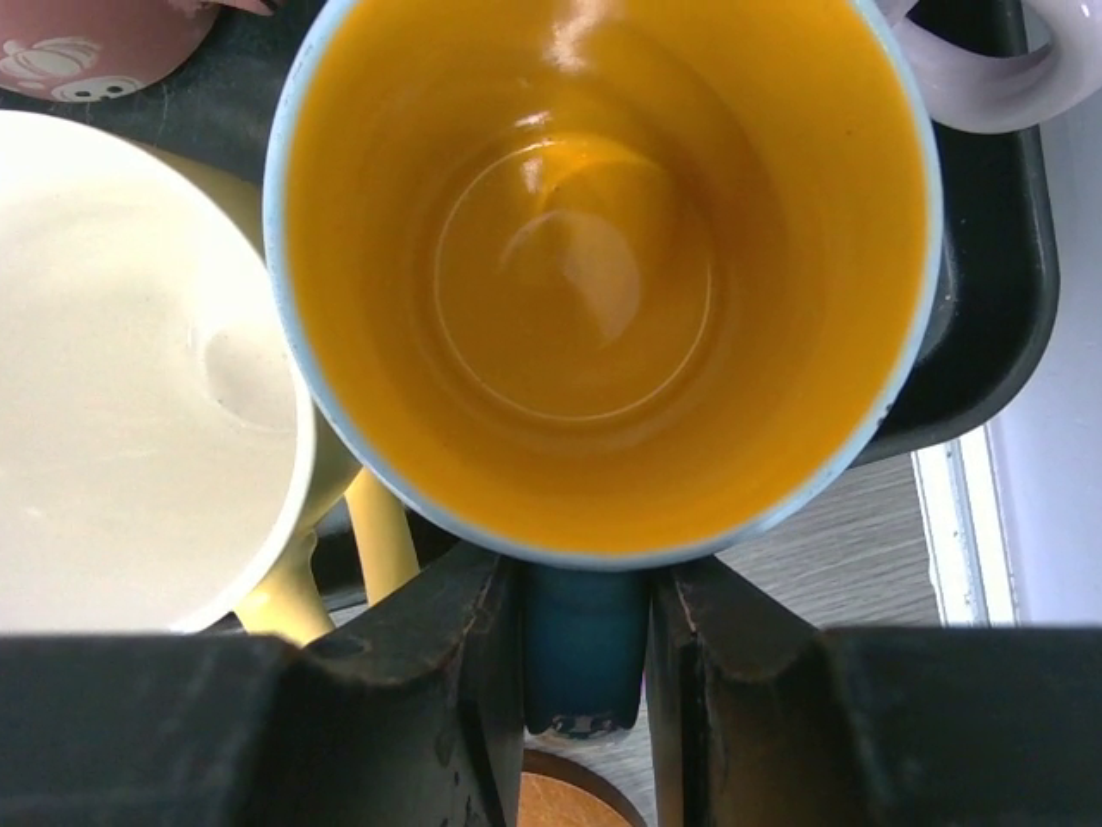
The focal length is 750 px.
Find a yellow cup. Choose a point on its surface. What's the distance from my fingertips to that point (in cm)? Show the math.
Where the fingertips would meet: pixel (587, 513), depth ≈ 14.9 cm
Yellow cup: pixel (603, 193), depth ≈ 13.5 cm
Ahead = object depth − fingertip depth = 13.5 − 14.9 = -1.4 cm
Right of the fingertips ≈ 0.3 cm
Down from the fingertips ≈ -6.0 cm
Straight-line distance = √(ahead² + right² + down²) = √((-1.4)² + 0.3² + (-6.0)²) = 6.2 cm
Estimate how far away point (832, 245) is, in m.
0.11
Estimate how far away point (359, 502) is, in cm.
16.5
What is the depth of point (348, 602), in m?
0.20
